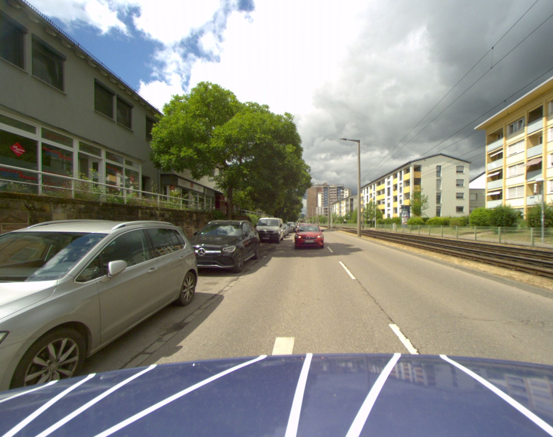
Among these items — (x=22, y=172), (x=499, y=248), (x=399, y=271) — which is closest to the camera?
(x=399, y=271)

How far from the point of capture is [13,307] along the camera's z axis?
2.54 metres

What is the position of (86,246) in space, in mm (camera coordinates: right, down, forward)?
(-2205, 339, 3410)

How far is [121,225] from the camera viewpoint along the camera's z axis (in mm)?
7279

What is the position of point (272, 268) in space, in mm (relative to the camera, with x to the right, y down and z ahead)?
(-82, 1826, 9493)

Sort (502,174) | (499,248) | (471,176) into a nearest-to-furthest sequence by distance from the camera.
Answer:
1. (499,248)
2. (502,174)
3. (471,176)

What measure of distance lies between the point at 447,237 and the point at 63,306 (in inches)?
1055

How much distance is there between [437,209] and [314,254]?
156ft

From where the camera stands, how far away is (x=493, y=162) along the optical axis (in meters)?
31.7

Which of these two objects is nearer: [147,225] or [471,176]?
[147,225]

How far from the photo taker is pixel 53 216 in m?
5.54

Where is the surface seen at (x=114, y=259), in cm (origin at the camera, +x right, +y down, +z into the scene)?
(-287, 75, 513)

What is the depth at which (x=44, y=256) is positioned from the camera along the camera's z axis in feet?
13.5

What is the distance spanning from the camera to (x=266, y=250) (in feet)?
48.4

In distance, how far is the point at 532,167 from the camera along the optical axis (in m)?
25.3

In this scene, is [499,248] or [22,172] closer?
[22,172]

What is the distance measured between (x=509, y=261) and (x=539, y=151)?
2483 centimetres

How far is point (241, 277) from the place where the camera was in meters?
8.31

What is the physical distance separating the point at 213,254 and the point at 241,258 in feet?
3.31

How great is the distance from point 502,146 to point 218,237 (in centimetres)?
3809

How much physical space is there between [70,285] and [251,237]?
7.67m

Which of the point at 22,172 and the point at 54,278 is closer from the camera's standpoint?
the point at 54,278

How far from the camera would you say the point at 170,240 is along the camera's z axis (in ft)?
16.4
